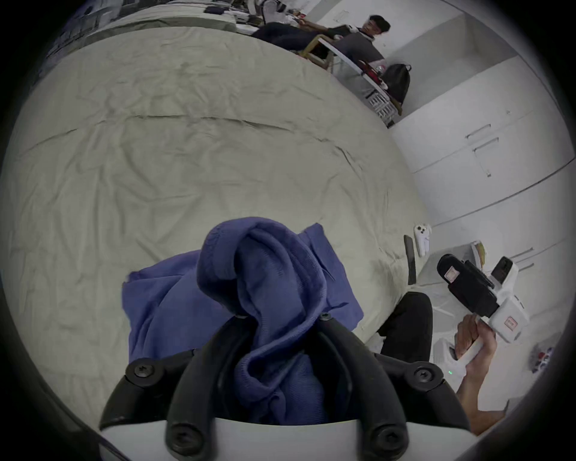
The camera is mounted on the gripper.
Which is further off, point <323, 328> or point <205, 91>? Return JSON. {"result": "point <205, 91>"}
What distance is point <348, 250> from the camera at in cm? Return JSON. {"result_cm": 30}
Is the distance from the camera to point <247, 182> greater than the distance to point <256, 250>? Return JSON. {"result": true}
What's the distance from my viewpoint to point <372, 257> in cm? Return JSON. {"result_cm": 33}
